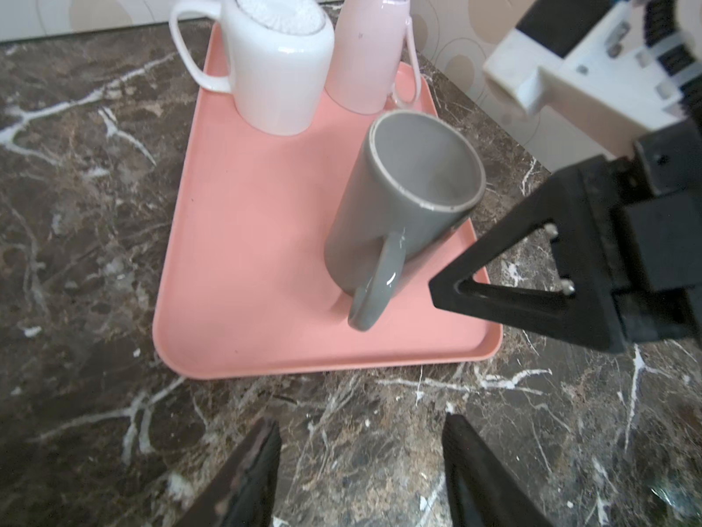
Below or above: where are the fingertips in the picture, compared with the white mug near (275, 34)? below
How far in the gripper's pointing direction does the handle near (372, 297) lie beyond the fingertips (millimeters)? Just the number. 71
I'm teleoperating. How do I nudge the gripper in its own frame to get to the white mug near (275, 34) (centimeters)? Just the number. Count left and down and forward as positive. (6.2, -13.3, 21.1)
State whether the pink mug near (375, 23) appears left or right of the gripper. right
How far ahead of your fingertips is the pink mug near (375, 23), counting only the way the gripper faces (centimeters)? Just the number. 28.5
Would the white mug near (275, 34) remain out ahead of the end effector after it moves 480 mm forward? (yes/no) no
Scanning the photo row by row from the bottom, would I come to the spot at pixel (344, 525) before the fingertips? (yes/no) yes
